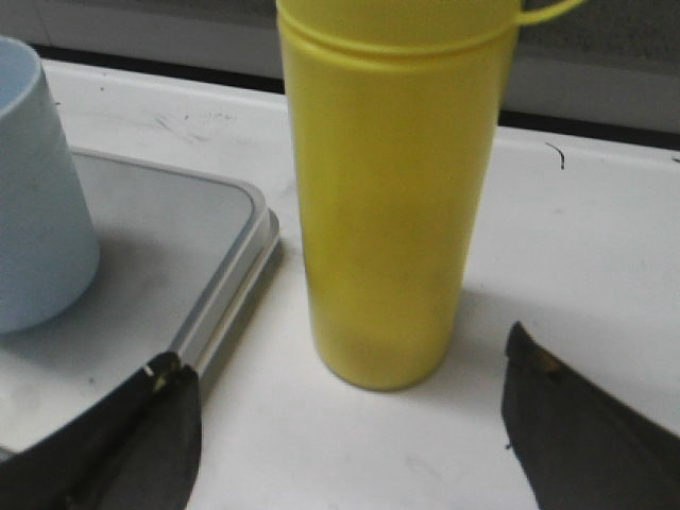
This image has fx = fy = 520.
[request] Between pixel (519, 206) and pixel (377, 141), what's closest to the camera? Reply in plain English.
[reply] Checking pixel (519, 206) against pixel (377, 141), the one with less depth is pixel (377, 141).
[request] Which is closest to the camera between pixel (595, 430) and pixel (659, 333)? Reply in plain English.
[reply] The nearer to the camera, of pixel (595, 430) and pixel (659, 333), is pixel (595, 430).
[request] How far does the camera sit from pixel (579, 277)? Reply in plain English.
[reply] Measured from the camera, pixel (579, 277) is 263 millimetres away.
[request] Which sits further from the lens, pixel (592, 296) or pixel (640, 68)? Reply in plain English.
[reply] In this photo, of pixel (640, 68) and pixel (592, 296), the more distant one is pixel (640, 68).
